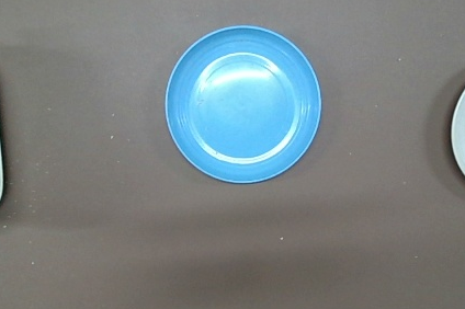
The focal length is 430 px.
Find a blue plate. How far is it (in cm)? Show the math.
Pixel: (242, 91)
Edges: (243, 26), (243, 182)
Size in pixels = 182 − 26 = 156 px
True size ≈ 20.0 cm
Distance from the camera = focal length × true size / size in pixels = 430 × 20.0 / 156 = 55.1 cm
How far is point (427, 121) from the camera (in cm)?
57.0
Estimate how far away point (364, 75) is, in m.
0.562
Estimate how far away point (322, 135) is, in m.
0.574
